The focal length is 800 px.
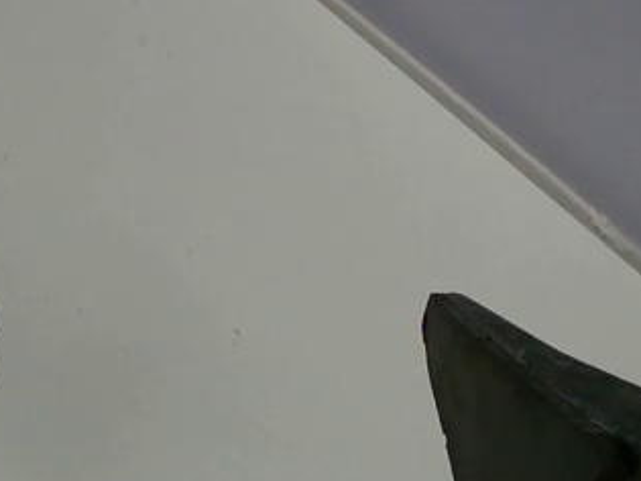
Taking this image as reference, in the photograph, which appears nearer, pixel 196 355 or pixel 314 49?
pixel 196 355

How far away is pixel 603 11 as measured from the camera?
56.0cm

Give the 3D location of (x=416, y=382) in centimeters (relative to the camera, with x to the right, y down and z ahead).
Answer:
(6.1, 9.2, 53.0)

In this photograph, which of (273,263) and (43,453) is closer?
(43,453)

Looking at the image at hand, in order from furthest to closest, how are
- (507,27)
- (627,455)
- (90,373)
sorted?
(507,27), (90,373), (627,455)

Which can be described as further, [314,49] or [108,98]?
[314,49]

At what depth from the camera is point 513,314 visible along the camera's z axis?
23.68 inches

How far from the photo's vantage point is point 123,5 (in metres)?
0.499

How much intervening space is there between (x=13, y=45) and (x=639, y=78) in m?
0.434

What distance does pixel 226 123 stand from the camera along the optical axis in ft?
1.687

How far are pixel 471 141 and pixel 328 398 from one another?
25.8cm

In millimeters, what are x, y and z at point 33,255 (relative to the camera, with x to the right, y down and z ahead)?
(-153, 8, 412)

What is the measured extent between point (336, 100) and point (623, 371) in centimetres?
31.1

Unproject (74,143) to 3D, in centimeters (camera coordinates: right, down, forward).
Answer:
(-14.2, -5.6, 44.7)

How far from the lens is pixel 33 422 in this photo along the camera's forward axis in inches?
15.13

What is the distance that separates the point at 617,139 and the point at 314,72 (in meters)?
0.250

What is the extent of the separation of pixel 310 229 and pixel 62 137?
169 millimetres

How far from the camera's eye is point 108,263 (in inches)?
17.13

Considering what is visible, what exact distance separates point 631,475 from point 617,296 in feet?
2.094

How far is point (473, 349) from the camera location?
124 mm

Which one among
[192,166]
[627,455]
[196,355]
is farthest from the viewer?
[192,166]

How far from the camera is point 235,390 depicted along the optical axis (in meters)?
0.453

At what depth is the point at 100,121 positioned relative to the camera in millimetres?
462
